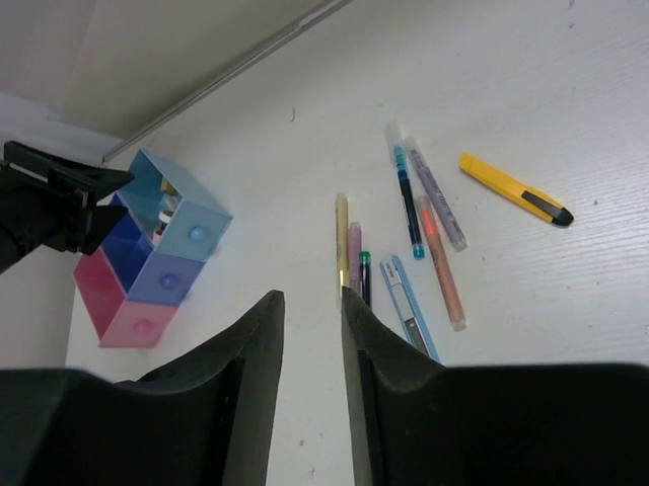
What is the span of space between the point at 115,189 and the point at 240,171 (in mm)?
154

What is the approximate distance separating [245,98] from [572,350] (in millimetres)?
491

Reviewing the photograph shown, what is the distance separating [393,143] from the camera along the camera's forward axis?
395 mm

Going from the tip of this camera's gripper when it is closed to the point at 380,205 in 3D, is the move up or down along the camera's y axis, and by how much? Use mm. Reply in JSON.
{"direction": "up", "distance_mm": 59}

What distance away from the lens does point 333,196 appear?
0.43 metres

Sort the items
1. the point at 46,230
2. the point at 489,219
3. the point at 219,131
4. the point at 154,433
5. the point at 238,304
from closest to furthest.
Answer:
the point at 154,433 < the point at 489,219 < the point at 46,230 < the point at 238,304 < the point at 219,131

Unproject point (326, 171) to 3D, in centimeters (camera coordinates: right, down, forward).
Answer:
(0.0, -8.2, 44.1)

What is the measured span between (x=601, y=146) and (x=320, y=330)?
0.920ft

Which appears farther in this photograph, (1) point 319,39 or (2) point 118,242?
(2) point 118,242

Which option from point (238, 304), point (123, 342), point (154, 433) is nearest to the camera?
point (154, 433)

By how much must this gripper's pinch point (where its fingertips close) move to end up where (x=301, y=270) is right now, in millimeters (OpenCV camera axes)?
(-21, 7, 279)

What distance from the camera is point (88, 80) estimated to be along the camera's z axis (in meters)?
0.67

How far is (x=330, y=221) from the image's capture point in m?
0.42

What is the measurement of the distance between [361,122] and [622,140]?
0.23m

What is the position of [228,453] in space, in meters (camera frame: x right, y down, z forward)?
(-0.017, 0.035, 0.068)

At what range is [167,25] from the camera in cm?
55.9

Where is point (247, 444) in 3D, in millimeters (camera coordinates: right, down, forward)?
(-16, 41, 82)

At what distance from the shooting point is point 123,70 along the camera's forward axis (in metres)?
0.65

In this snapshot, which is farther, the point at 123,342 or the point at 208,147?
the point at 208,147

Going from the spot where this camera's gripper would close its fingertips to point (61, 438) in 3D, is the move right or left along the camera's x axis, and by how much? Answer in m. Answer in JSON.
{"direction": "left", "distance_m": 0.016}

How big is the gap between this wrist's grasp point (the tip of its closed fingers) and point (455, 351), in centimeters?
20.9

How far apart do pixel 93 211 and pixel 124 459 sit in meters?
0.44

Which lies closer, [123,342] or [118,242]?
[123,342]

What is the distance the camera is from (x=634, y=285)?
260 millimetres

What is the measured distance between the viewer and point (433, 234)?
1.120 feet

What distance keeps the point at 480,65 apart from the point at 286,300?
29.6 cm

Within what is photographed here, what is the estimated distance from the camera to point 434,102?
380mm
